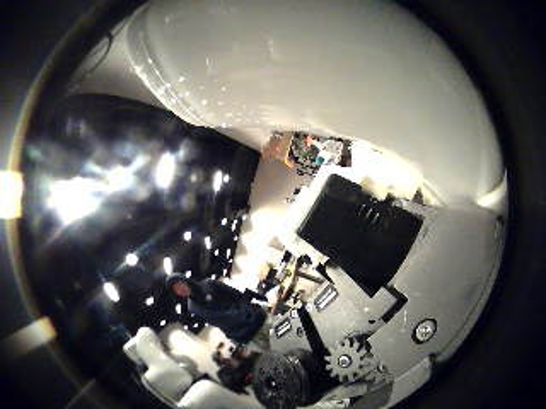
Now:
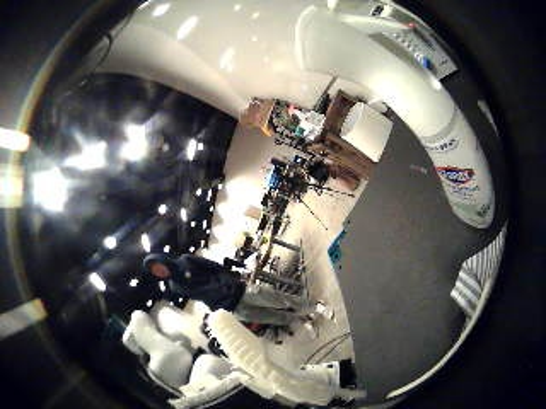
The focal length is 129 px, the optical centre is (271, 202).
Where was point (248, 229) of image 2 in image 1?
[272, 260]
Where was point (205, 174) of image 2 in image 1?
[231, 204]
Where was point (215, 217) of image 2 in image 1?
[239, 247]
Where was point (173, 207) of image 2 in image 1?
[197, 234]
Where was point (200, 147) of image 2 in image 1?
[226, 179]
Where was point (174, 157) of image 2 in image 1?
[201, 186]
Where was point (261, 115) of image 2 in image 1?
[282, 147]
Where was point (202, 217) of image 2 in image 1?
[226, 246]
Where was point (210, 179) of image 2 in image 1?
[235, 210]
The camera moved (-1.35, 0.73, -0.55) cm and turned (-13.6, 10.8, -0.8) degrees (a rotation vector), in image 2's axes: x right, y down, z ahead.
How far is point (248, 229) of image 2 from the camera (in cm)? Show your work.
Same point in image 1: (272, 260)
Lens distortion: small
Without the rotation = (272, 260) rotated by (13.6, -10.8, 0.8) degrees = (248, 227)
Disparity in y = 227 − 229 = -2 px, too small to triangulate
Depth by eye ≈ 634.7 cm
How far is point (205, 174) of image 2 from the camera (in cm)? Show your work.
Same point in image 1: (231, 204)
Lens distortion: too large to triangulate
Depth by eye ≈ 499.1 cm
